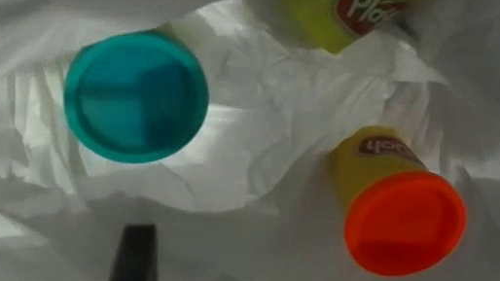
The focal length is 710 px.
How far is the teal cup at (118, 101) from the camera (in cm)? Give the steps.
Actual size: about 5.0 cm
Edge pixels: (64, 110), (207, 87)
Size in pixels = sqrt((207 - 64)^2 + (110 - 87)^2) = 145 px
Distance from the camera = focal length * actual size / size in pixels = 710 * 5.0 / 145 = 24.5 cm
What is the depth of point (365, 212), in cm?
29.3
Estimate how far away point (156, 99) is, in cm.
25.4
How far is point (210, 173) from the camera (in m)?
0.333
